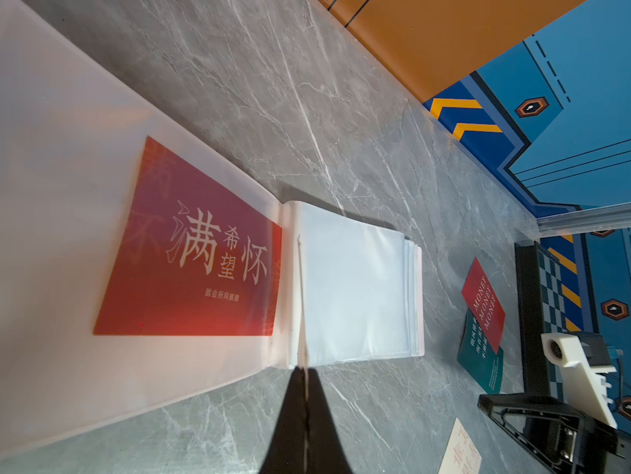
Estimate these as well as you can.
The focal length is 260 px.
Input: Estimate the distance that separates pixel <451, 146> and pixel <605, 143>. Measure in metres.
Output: about 0.296 metres
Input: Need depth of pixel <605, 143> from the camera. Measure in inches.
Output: about 20.8 inches
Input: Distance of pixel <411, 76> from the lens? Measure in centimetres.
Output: about 47.1 centimetres
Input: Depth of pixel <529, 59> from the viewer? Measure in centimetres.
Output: about 41.3 centimetres
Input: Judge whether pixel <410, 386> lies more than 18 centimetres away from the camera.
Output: yes
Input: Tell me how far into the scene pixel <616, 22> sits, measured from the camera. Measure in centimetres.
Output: about 35.6 centimetres
